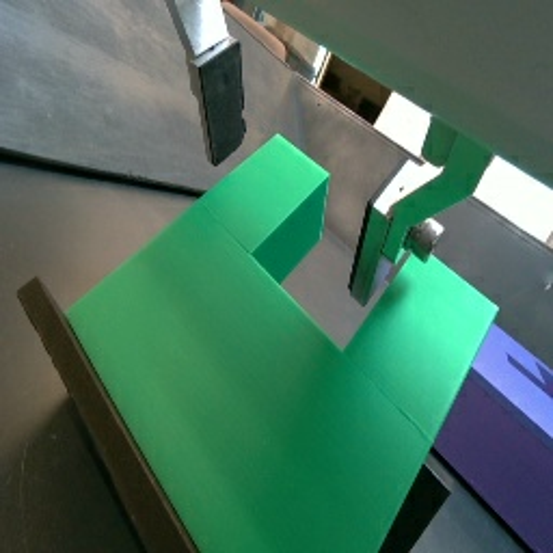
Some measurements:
- depth from camera for point (303,238)
A) 95 millimeters B) 147 millimeters
- B) 147 millimeters
- How far back from the lens is point (474,294)?
A) 54 millimeters B) 110 millimeters
- B) 110 millimeters
- What's the range from the camera to point (363,243)?
A) 66 millimeters B) 113 millimeters
- B) 113 millimeters
- How far is point (396,424) from where the picture was taken?
A) 90 millimeters B) 63 millimeters C) 129 millimeters D) 185 millimeters
- A) 90 millimeters
- Compute the depth of point (165,193) in camera coordinates.
A) 156 millimeters B) 1322 millimeters C) 648 millimeters D) 318 millimeters
- D) 318 millimeters
